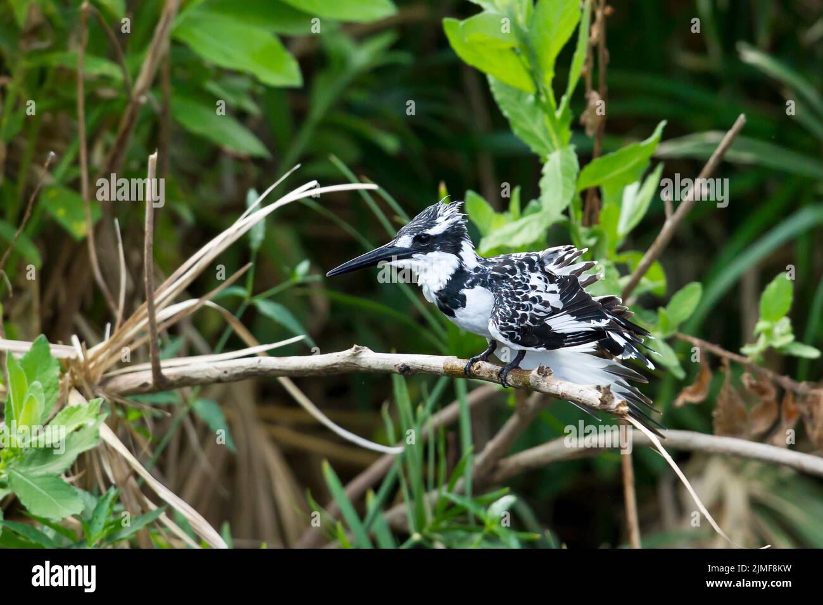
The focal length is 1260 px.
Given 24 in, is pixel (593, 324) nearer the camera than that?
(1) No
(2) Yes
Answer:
(1) No
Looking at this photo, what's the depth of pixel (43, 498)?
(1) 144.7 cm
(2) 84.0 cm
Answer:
(2) 84.0 cm
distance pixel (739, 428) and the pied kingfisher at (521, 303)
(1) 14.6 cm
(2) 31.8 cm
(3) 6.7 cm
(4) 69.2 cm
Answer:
(2) 31.8 cm
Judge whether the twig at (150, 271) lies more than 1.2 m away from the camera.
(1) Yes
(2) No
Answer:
(2) No
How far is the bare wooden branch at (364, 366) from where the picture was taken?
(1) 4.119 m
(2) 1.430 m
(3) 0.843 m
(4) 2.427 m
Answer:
(3) 0.843 m
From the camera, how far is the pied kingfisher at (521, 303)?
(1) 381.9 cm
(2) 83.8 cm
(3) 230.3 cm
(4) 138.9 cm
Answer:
(2) 83.8 cm
